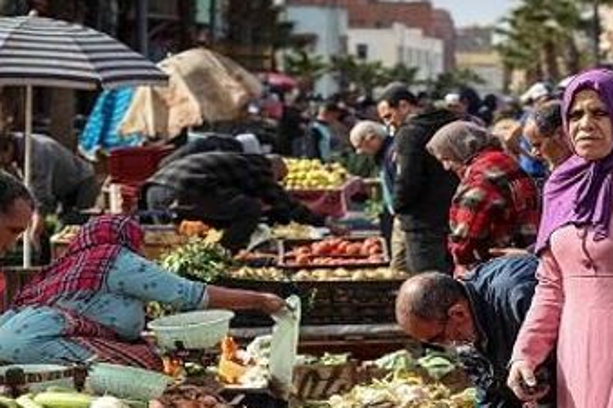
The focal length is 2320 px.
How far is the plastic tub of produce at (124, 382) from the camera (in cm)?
849.2
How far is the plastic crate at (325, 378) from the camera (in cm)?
1173.4
